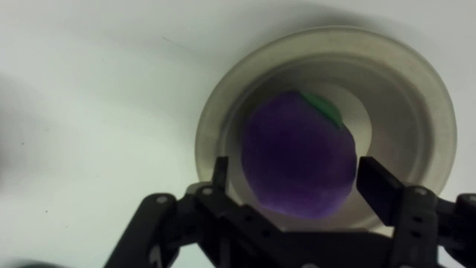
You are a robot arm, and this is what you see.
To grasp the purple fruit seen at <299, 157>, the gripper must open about 70 mm.
